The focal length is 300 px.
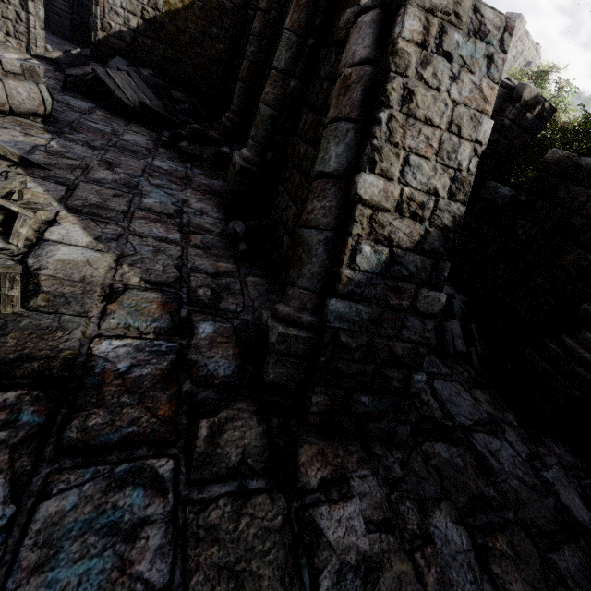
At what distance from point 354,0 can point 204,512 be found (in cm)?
669

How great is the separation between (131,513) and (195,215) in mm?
5392

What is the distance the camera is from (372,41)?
3203 mm

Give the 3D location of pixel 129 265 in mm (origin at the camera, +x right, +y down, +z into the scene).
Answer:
(-2360, -427, 4207)

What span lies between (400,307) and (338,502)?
6.67ft

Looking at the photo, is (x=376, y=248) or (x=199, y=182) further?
(x=199, y=182)

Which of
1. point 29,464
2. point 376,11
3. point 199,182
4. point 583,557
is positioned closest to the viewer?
point 29,464

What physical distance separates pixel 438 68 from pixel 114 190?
5682 mm

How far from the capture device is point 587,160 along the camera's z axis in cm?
565

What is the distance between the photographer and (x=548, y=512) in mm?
3715

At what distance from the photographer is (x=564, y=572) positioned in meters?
3.15

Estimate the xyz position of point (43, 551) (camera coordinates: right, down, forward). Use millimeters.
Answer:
(-1549, 1578, 1819)

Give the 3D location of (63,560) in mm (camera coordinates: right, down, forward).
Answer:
(-1431, 1635, 1820)

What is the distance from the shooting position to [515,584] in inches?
111

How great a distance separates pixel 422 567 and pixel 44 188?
23.2ft

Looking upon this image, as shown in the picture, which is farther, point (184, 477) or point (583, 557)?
point (583, 557)

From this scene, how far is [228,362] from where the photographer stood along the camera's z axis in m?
3.52

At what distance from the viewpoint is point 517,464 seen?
4.18 m

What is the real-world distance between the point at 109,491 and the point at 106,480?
84 millimetres

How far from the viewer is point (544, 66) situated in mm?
9555

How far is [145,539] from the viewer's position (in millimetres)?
2039

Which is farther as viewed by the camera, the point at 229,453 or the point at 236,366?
the point at 236,366

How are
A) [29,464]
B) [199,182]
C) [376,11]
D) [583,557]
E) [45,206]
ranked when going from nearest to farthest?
[29,464] < [376,11] < [583,557] < [45,206] < [199,182]
